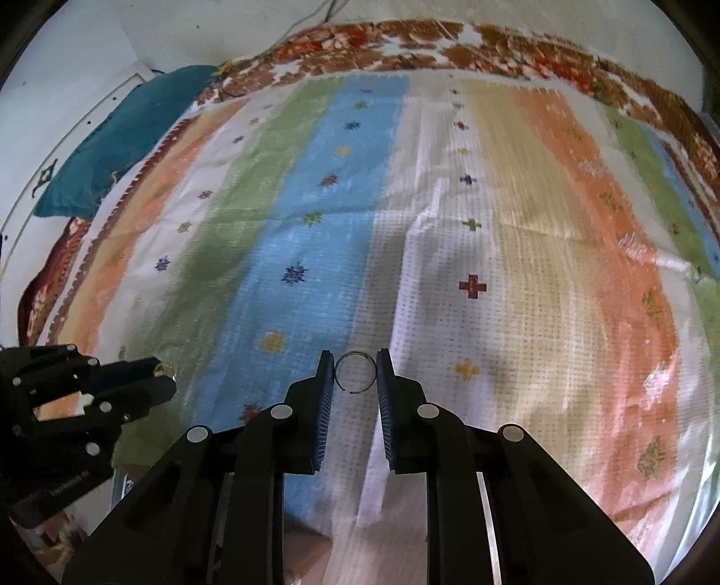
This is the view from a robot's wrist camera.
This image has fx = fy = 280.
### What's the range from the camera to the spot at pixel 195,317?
About 8.9 in.

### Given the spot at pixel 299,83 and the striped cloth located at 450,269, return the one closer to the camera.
The striped cloth located at 450,269.

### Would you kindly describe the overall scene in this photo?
A black gripper holds a thin metal ring between its two fingertips above a cloth with wide stripes in blue, green, orange, yellow and white, decorated with small colourful motifs. A teal cushion lies at the upper left, and a brown and white patterned fabric runs along the far edge. Another black mechanical part at the left has a small gold-coloured item at its tip.

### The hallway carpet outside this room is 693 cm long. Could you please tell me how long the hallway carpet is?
It is 693 cm long.

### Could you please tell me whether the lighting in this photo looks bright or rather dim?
The lighting looks rather dim and soft, with darkened corners.

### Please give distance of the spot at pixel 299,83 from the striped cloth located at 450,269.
About 21.1 in.

